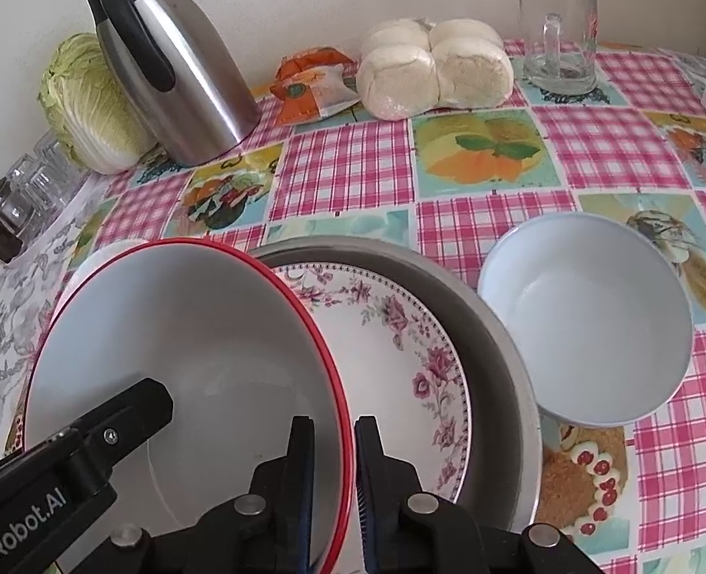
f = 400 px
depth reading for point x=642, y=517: 138 millimeters.
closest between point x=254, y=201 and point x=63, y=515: Point x=63, y=515.
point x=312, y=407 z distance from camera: 127 millimeters.
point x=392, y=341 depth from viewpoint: 195 millimeters.
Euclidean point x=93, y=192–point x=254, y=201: 340 millimeters.
